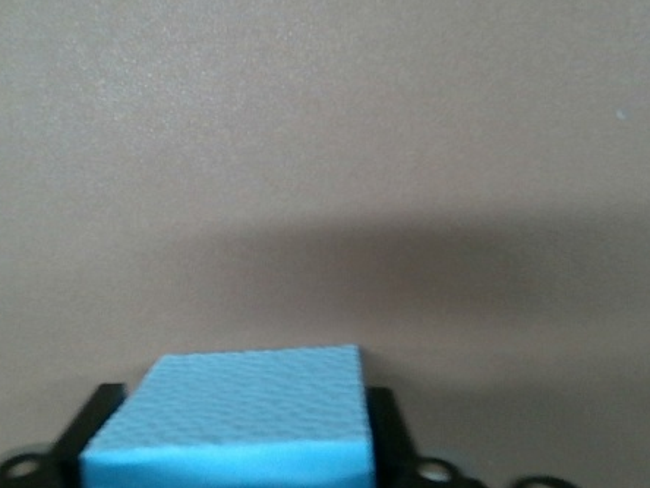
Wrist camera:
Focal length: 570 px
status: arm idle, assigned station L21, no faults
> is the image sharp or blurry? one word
Blurry
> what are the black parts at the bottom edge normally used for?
They are normally used for gripping and holding objects.
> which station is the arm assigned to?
The arm is assigned to station L21.
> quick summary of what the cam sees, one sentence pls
A blue block with a textured top sits between black gripper parts in front of a plain grey-brown surface with a soft shadow on it.
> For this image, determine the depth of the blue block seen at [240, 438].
I'd estimate 119 mm.
